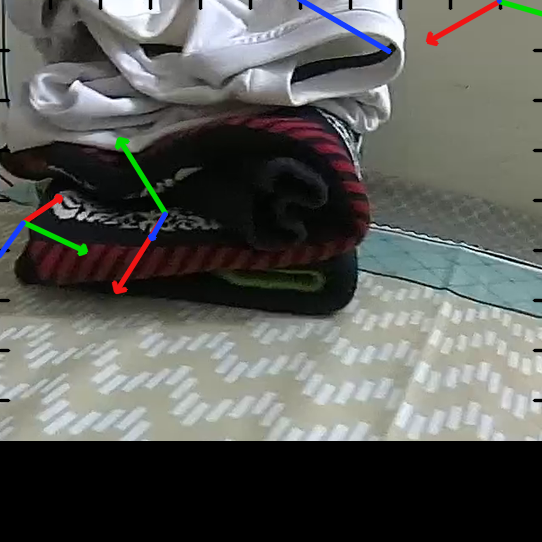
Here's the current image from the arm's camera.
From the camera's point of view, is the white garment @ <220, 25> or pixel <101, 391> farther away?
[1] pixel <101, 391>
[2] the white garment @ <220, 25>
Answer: 2
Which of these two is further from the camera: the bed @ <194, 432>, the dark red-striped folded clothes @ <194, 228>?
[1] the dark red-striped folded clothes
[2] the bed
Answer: 1
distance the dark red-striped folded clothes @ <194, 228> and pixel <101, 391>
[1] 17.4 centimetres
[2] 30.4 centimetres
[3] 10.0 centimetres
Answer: 3
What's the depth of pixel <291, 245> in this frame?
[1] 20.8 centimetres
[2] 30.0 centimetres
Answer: 2
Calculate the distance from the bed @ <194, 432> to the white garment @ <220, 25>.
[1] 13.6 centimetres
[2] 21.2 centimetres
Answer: 2
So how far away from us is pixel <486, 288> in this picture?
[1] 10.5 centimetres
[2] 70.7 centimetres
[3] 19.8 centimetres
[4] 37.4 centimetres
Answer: 4
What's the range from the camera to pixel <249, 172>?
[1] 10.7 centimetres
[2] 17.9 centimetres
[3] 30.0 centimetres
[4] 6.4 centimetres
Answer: 3
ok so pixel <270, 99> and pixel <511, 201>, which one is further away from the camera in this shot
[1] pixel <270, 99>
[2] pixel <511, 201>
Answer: 2
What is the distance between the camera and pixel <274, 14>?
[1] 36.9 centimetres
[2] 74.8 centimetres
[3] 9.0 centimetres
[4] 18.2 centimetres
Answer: 1
